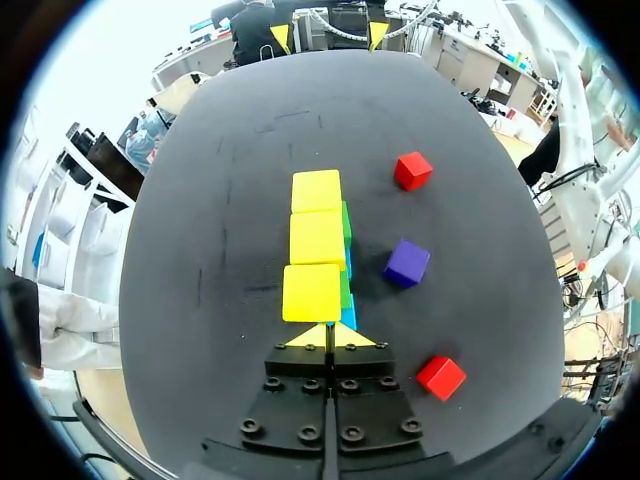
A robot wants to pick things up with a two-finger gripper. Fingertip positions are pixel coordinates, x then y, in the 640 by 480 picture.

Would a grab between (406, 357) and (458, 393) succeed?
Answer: Yes

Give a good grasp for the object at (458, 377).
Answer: [[416, 396], [454, 354]]

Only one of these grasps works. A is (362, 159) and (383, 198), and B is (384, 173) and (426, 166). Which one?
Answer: B

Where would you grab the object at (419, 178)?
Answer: [[395, 153], [431, 200]]

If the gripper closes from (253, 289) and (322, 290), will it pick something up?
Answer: No

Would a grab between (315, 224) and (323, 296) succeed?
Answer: No

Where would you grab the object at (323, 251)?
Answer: [[284, 253], [360, 252]]

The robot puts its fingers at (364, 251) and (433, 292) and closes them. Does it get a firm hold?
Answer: No

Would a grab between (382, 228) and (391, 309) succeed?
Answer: Yes

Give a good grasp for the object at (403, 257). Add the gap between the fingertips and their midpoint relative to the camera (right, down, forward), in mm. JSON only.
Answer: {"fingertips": [[377, 254], [425, 279]], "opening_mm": 54, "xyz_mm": [69, 22, 191]}

